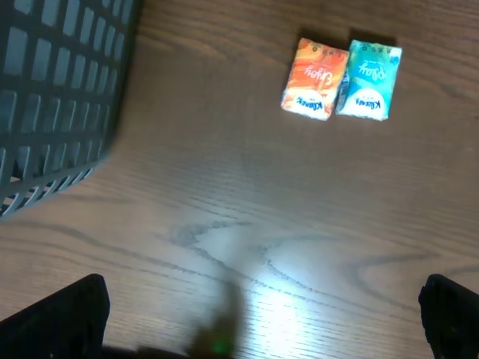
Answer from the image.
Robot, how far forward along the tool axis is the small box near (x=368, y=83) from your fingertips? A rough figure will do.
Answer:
I'd say 26cm.
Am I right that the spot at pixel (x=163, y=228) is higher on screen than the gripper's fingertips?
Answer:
Yes.
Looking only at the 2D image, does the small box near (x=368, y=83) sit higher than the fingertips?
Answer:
Yes.
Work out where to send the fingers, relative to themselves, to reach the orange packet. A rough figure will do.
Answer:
Should be 6cm right, 3cm up and 28cm forward.
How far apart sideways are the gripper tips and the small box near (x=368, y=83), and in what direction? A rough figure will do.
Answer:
11cm right, more or less.
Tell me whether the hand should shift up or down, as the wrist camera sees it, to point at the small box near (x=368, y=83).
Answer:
Nudge it up.
